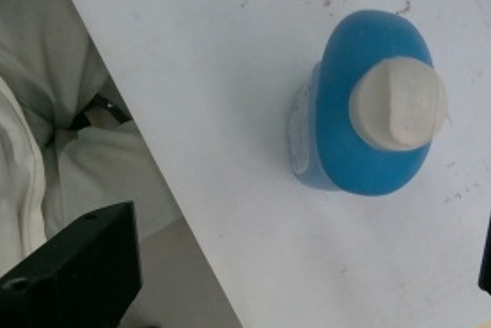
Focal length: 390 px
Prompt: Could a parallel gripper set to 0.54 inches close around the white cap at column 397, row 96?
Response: No.

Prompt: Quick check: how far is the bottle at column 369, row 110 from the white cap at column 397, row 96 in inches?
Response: 0.4

